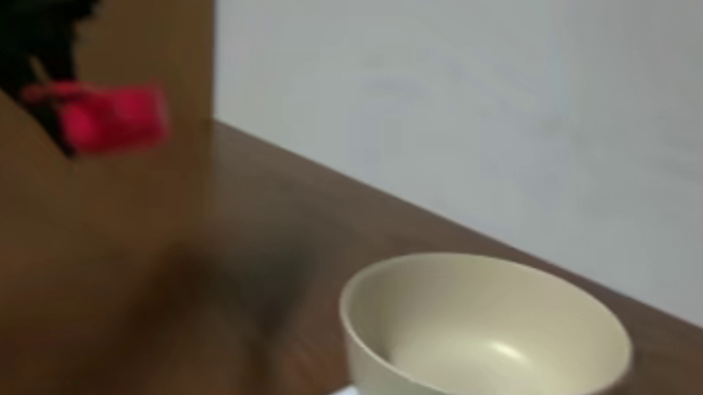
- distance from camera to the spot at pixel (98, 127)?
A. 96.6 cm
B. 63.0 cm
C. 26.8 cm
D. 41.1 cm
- D
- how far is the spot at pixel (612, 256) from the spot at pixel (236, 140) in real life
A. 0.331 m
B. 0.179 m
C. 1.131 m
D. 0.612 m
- D
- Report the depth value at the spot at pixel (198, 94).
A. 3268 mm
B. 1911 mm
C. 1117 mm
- C
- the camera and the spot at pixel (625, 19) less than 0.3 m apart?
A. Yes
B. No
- B
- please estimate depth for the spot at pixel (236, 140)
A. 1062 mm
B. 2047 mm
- A
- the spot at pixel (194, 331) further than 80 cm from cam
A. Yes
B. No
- B
